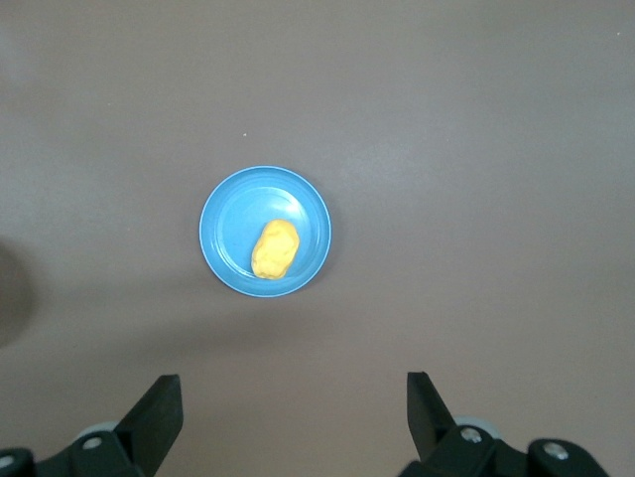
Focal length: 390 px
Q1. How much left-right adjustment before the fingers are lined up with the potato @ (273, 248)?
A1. Left 5.3 centimetres.

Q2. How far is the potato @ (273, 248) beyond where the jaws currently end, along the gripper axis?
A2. Roughly 39.6 centimetres.

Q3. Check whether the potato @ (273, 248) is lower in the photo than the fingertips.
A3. No.

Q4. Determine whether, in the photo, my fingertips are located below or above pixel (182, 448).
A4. Above.

